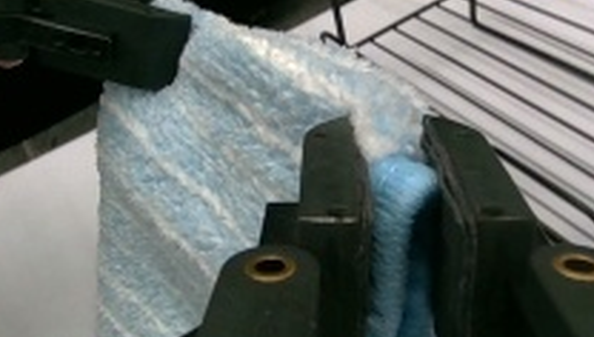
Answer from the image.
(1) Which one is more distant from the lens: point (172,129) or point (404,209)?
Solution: point (172,129)
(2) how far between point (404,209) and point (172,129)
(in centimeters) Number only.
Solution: 9.7
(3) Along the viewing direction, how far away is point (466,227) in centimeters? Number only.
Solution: 7.8
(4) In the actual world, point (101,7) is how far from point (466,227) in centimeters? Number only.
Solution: 12.6
